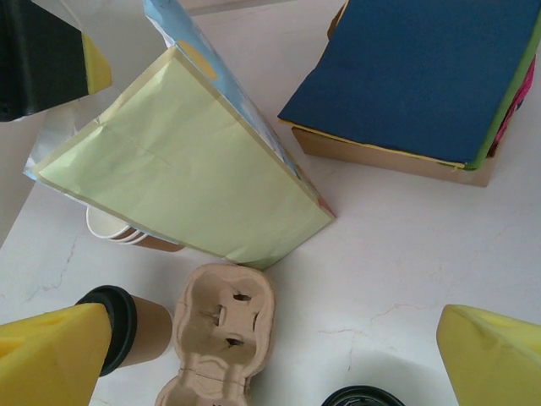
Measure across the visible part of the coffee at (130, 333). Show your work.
Actual span ≈ 8.8 cm
Edges: (115, 285), (140, 362)
Apparent span = sqrt((140 - 115)^2 + (362 - 285)^2) = 81 px
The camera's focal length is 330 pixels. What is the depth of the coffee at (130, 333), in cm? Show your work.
Distance = focal length * actual span / apparent span = 330 * 8.8 / 81 = 35.9 cm
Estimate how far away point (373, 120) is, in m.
0.335
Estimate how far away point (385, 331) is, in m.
0.318
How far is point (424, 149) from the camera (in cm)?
29.8
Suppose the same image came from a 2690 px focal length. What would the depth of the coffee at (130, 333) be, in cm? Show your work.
Distance = focal length * actual span / apparent span = 2690 * 8.8 / 81 = 292.2 cm
